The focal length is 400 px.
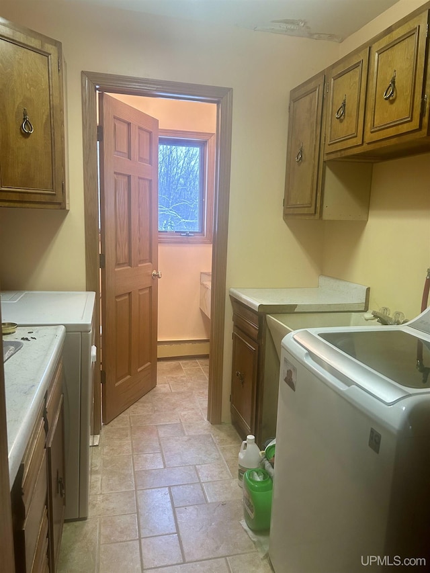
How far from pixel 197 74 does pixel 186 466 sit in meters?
2.32

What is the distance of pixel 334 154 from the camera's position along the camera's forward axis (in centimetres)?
209

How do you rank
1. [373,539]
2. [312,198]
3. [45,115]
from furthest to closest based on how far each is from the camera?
1. [312,198]
2. [45,115]
3. [373,539]

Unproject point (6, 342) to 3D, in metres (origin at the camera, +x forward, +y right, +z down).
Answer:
(1.40, -0.74, 0.20)

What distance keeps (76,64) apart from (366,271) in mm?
2006

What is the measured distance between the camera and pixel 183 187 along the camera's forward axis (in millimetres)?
3957

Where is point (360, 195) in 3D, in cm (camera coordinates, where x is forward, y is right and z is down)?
(226, 83, -52)

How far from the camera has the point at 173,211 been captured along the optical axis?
3.95 metres

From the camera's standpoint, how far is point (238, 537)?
1.77m

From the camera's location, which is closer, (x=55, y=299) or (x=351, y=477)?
(x=351, y=477)

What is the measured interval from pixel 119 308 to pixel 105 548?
55.6 inches

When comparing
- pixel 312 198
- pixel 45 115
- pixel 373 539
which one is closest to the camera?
pixel 373 539

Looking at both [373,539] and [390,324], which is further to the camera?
[390,324]

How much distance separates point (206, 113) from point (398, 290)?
2623 millimetres

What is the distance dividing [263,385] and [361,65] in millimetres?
1661

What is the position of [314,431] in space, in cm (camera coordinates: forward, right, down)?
(120, 30, 44)

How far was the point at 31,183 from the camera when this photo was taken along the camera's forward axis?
191 centimetres

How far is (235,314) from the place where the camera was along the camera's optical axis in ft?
8.54

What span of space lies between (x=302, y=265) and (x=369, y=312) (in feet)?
2.08

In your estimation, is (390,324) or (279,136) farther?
(279,136)

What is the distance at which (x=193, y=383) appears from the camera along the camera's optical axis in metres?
3.42

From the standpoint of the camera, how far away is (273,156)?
8.49 feet

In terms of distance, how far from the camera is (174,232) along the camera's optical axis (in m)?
3.92
